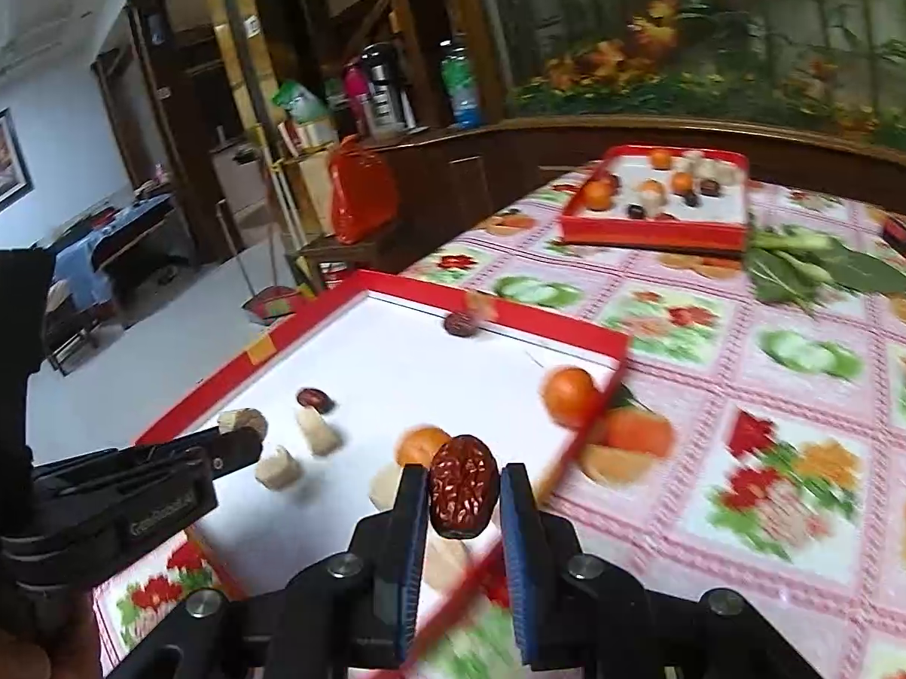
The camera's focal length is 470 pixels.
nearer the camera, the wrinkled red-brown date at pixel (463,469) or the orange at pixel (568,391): wrinkled red-brown date
